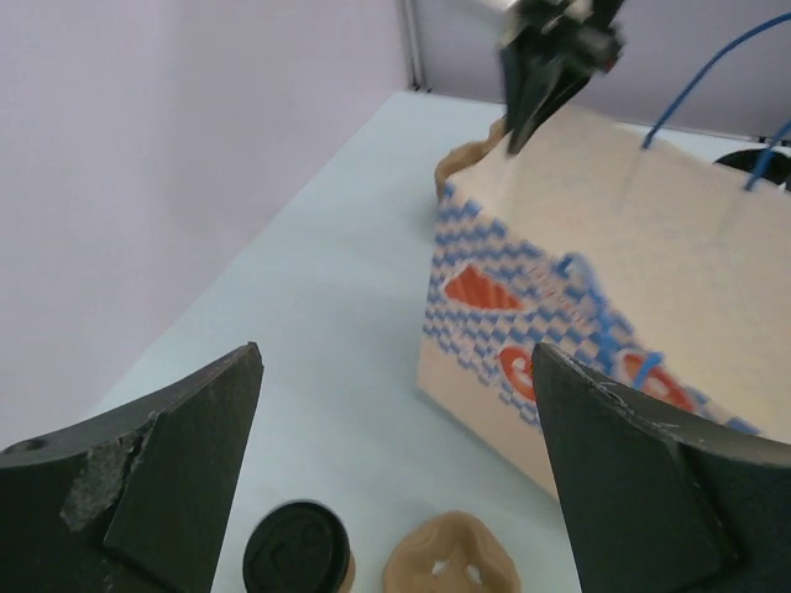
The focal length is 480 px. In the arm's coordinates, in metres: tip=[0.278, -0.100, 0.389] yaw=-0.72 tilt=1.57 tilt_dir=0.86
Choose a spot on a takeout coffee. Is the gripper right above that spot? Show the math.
Takeout coffee: at (298, 551)
Where the gripper would land: (470, 576)
Gap right in the picture: about -0.129 m
Gap up in the picture: about 0.005 m
Picture right, in the arm's axes = (cos(yaw), sin(yaw)) = (cos(-0.72), sin(-0.72)) = (0.752, -0.659)
Picture up, in the arm's axes = (-sin(yaw), cos(yaw)) = (0.659, 0.752)
Move = gap right * picture right + gap up * picture up = -0.129 * (0.752, -0.659) + 0.005 * (0.659, 0.752) = (-0.094, 0.089) m
Goal = tip + move = (0.278, -0.100) + (-0.094, 0.089) = (0.184, -0.011) m
Length of the move = sqrt((-0.094)^2 + 0.089^2) = 0.129 m
Lined up (within 0.02 m)? 0.129 >= 0.02, so no
